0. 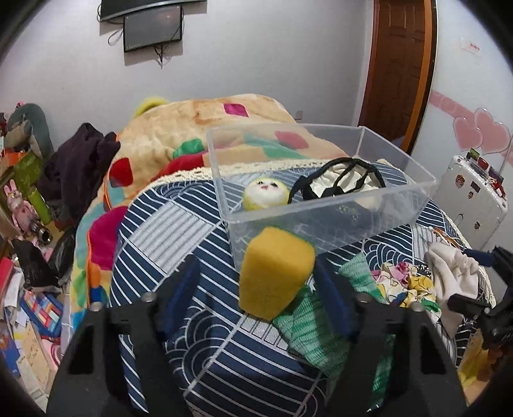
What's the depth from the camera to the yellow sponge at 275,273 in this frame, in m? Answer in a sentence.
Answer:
The yellow sponge at 275,273 sits 0.100 metres from the camera.
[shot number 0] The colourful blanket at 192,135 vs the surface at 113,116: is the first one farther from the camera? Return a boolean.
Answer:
False
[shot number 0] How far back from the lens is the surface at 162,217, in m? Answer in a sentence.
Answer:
Relative to the camera, the surface at 162,217 sits at a depth of 0.203 metres.
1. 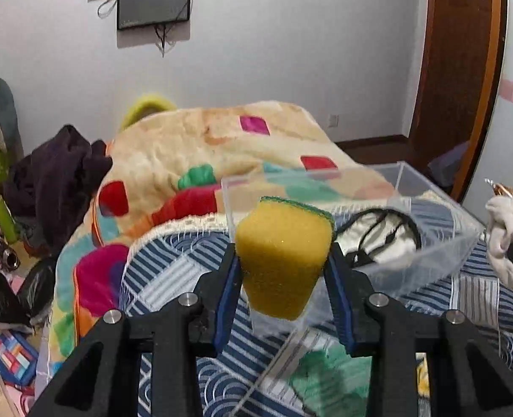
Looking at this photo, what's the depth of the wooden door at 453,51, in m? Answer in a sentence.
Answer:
The depth at the wooden door at 453,51 is 1.286 metres.
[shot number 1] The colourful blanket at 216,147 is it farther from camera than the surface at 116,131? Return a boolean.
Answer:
False
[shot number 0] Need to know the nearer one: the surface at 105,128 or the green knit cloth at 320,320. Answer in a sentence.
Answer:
Between the green knit cloth at 320,320 and the surface at 105,128, the nearer to the camera turns out to be the green knit cloth at 320,320.
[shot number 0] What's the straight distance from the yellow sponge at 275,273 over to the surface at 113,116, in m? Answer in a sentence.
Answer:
The vector from the yellow sponge at 275,273 to the surface at 113,116 has a length of 1.531 metres.
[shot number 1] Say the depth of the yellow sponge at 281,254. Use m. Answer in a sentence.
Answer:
The depth of the yellow sponge at 281,254 is 0.099 metres.
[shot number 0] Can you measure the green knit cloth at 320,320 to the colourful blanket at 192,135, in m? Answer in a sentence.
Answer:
The distance of the green knit cloth at 320,320 from the colourful blanket at 192,135 is about 0.569 metres.
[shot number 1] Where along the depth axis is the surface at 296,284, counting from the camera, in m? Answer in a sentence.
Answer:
The surface at 296,284 lies at roughly 0.110 metres from the camera.
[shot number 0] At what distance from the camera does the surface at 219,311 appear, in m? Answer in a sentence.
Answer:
The depth of the surface at 219,311 is 0.135 metres.
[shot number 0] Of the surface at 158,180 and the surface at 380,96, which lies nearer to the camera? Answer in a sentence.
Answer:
In the depth comparison of the surface at 158,180 and the surface at 380,96, the closer one is the surface at 158,180.
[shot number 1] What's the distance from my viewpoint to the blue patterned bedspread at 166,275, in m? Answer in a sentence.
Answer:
The z-distance from the camera to the blue patterned bedspread at 166,275 is 0.261 metres.
